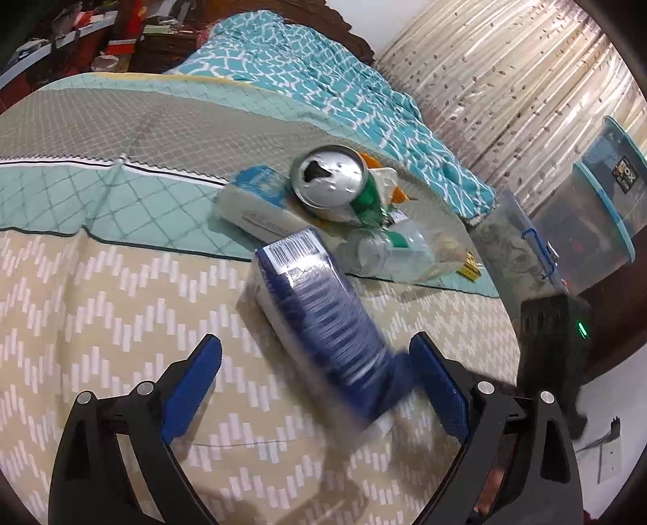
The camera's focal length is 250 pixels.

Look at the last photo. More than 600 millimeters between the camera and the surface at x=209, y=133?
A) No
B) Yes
A
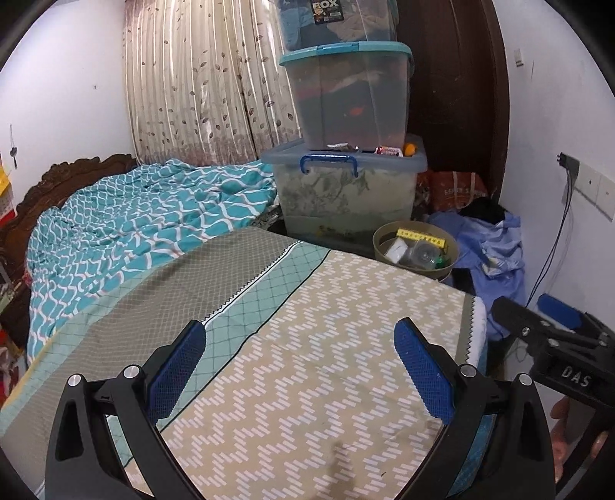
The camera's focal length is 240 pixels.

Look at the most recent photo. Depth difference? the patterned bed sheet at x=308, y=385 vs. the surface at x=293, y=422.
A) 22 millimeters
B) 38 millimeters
B
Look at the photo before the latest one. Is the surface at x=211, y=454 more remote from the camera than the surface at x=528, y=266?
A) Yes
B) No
B
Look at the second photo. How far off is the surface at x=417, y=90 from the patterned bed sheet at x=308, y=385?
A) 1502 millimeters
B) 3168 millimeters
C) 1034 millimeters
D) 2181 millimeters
A
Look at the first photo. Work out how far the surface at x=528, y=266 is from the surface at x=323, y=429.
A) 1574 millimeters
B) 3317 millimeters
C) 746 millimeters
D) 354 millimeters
C
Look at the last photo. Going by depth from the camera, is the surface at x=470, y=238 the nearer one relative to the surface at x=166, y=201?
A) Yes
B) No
A
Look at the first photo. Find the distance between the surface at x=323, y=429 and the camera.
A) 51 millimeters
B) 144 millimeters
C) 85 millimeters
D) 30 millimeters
B
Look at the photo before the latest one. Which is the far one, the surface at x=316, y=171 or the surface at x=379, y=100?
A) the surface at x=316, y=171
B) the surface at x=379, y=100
B
